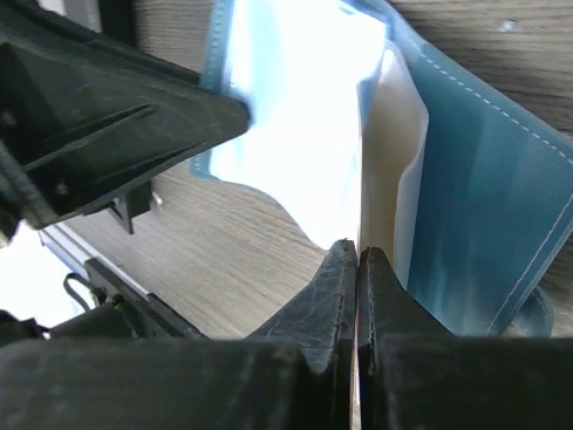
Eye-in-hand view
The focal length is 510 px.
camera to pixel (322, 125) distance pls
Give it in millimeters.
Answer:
181 mm
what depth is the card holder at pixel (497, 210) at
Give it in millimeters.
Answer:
137 mm
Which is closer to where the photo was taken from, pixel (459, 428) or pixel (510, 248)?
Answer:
pixel (459, 428)
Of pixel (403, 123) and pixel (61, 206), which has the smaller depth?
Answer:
pixel (403, 123)
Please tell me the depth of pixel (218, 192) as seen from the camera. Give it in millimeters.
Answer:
286 mm
